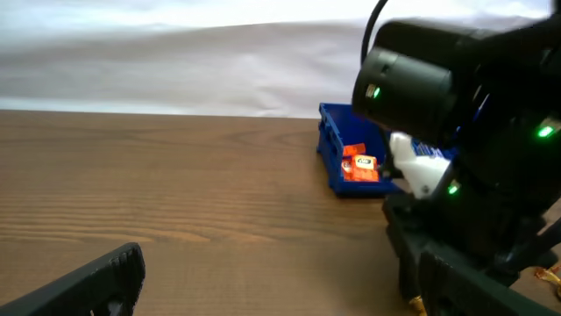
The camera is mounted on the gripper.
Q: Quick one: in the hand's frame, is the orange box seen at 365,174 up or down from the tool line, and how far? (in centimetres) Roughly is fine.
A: 12 centimetres down
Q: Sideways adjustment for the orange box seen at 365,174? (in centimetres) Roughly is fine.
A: 11 centimetres right
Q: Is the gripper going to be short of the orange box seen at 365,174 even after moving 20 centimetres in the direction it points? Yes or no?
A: Yes
